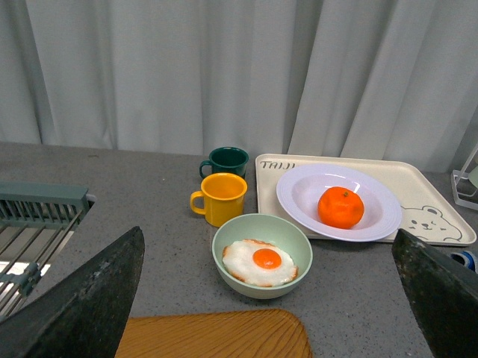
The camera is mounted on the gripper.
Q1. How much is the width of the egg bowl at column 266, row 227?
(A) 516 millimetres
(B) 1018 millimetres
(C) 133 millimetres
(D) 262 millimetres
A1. (C) 133 millimetres

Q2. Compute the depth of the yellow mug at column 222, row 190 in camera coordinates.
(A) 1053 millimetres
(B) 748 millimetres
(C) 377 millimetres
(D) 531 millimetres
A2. (D) 531 millimetres

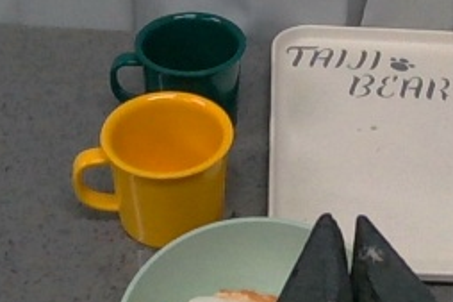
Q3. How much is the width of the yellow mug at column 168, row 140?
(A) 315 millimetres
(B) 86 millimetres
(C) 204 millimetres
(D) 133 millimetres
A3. (B) 86 millimetres

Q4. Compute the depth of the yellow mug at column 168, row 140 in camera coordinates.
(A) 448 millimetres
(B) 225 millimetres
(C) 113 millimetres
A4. (A) 448 millimetres

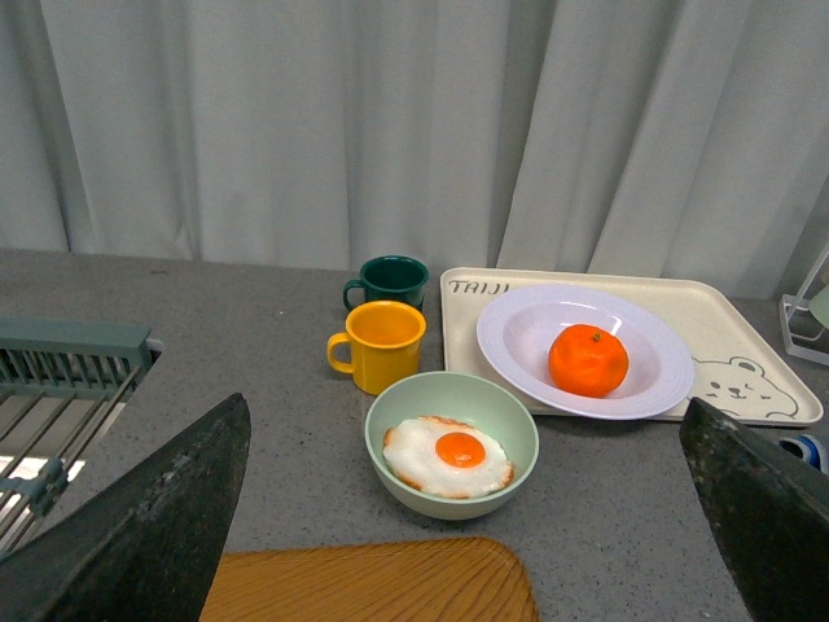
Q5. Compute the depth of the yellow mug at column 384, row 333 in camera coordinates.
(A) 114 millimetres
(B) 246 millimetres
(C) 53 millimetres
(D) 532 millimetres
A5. (D) 532 millimetres

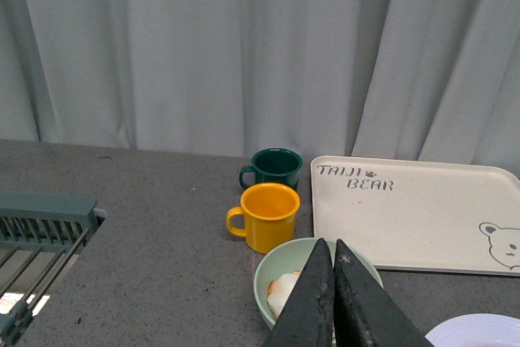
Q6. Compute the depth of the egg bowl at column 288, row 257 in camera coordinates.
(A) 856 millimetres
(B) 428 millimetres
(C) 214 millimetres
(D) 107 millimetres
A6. (B) 428 millimetres

